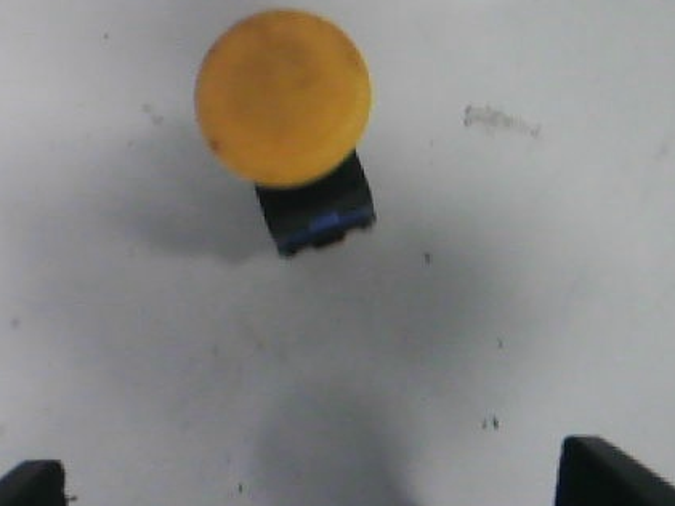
Can the hand, opened 0.9 inches, get around the yellow button at <282, 88>?
No
From where this photo was taken, how far away is the yellow button at <282, 88> (inches)?
I'd say 6.2 inches.
